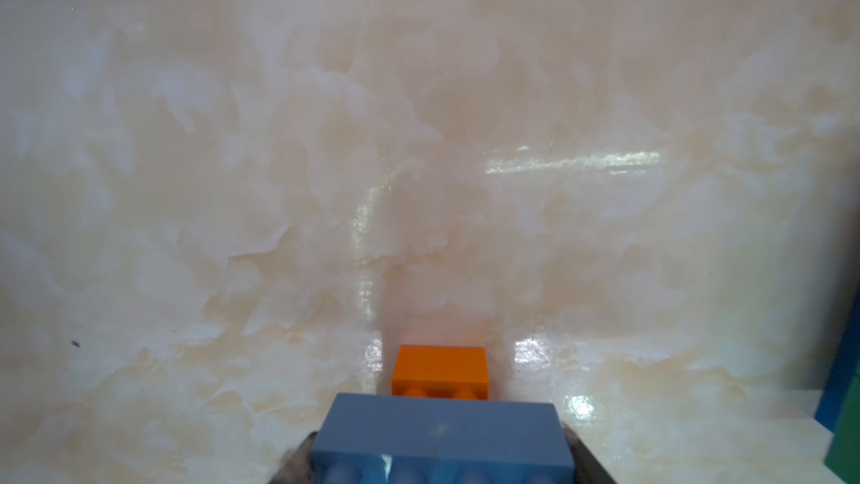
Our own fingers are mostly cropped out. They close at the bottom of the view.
How far is the fingertip position from the blue lego at (445, 479) (mm)? Answer in JSON.
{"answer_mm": 22}
